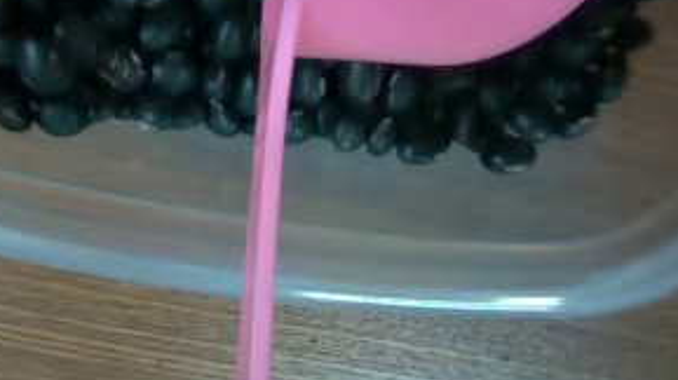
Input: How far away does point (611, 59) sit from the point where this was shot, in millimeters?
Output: 155 mm
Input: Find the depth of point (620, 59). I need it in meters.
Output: 0.155 m
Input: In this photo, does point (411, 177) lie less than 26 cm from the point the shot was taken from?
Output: yes
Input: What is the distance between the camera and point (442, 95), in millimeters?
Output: 154 mm
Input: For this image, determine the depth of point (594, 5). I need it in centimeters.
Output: 15.1 cm
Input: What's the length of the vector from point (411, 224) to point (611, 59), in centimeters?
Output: 6.4 cm
